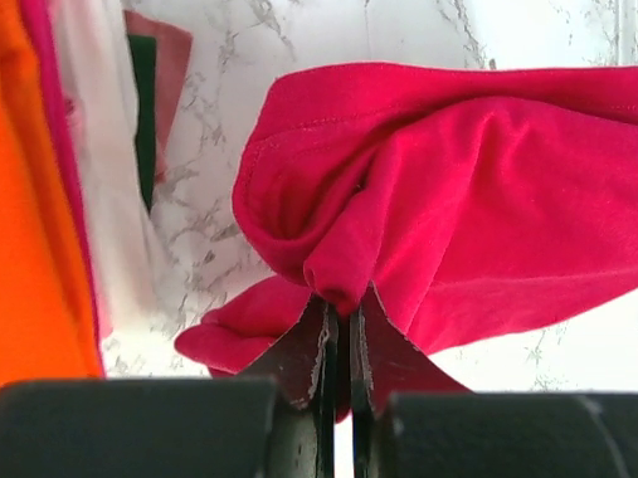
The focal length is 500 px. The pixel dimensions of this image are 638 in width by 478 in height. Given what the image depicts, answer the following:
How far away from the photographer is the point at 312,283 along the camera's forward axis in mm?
123

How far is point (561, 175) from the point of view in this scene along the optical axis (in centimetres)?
16.9

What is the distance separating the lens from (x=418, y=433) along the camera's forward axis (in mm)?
32

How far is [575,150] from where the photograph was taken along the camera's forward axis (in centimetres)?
16.7

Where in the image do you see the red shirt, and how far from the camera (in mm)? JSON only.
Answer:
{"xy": [495, 201], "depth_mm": 168}

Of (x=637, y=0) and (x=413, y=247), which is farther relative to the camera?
(x=637, y=0)

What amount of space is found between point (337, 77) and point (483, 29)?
11.05 inches

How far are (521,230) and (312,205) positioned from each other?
3.30 inches

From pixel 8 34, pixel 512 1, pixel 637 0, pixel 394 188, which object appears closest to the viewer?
pixel 394 188

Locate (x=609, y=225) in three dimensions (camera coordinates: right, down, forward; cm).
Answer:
(11.2, -0.5, 18.3)

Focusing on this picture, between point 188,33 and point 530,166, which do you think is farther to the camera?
point 188,33

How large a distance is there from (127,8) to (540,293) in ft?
0.82

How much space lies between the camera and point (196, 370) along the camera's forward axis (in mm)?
319

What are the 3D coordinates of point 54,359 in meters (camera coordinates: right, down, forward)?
(-0.094, 0.043, 0.183)

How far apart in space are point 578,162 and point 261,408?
6.64 inches

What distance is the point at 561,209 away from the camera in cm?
17.5

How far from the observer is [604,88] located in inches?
7.09

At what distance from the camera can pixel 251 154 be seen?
14.0 cm
